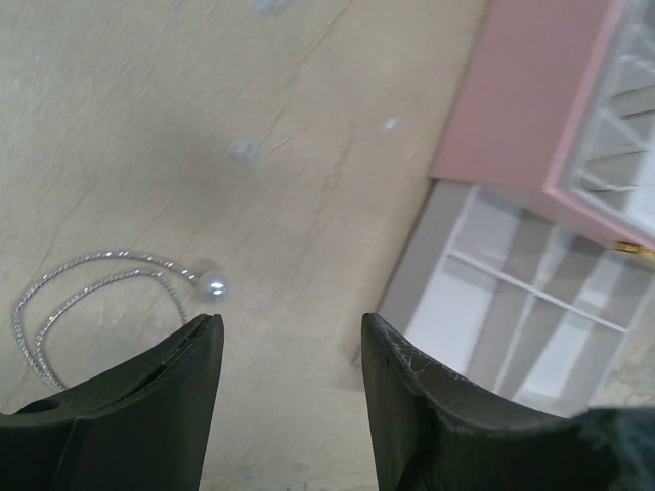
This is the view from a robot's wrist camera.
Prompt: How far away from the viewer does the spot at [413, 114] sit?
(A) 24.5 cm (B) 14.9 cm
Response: A

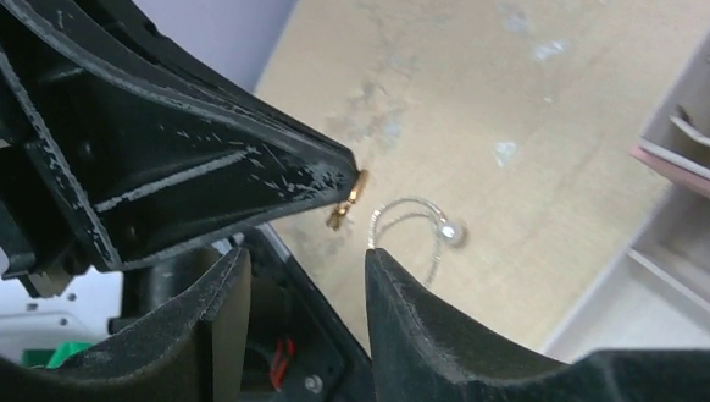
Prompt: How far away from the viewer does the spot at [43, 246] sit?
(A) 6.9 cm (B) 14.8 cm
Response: B

